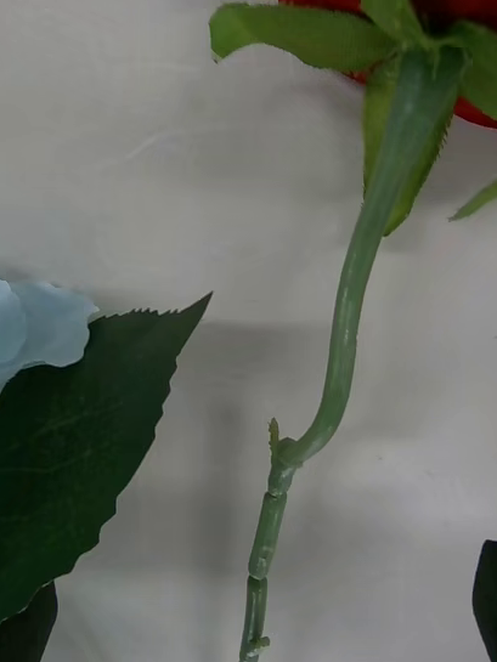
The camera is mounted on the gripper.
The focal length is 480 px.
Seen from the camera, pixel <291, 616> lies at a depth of 0.158 m.
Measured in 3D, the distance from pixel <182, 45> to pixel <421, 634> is 0.182 m.
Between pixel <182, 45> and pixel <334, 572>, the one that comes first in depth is pixel <182, 45>.
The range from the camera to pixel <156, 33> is 0.105 m.
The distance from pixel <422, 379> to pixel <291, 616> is 0.094 m.
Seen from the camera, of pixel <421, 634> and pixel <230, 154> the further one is pixel <421, 634>.
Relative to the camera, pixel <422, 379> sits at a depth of 0.123 m.
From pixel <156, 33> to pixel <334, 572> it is 0.156 m.
